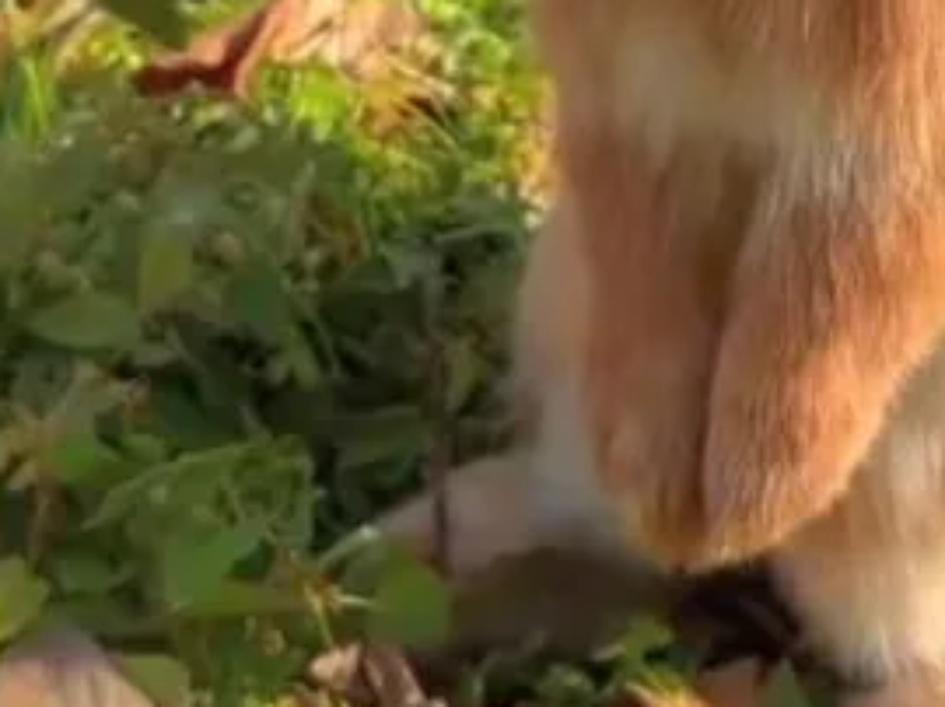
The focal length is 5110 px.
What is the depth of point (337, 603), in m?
0.791
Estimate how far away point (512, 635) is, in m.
0.802
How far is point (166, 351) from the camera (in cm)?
85.3
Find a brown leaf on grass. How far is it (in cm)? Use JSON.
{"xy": [295, 40], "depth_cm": 100.4}
